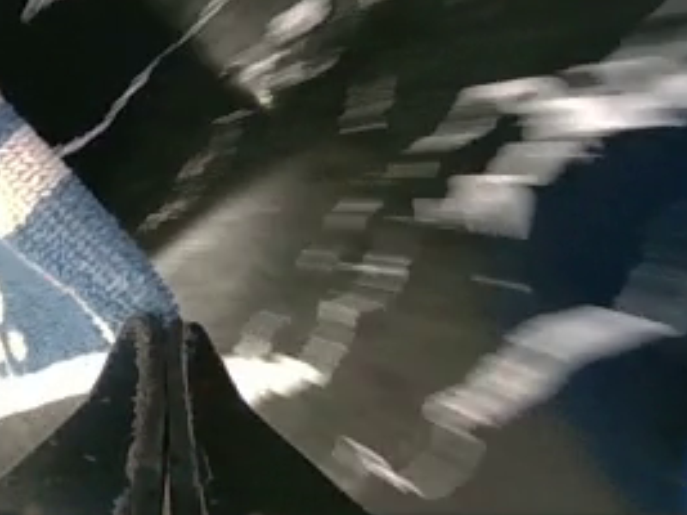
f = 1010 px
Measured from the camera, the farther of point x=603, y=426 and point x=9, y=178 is point x=603, y=426.
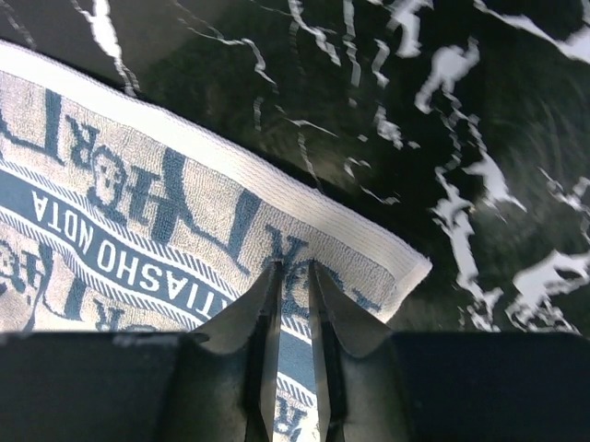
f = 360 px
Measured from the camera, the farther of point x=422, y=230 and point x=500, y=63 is point x=422, y=230.
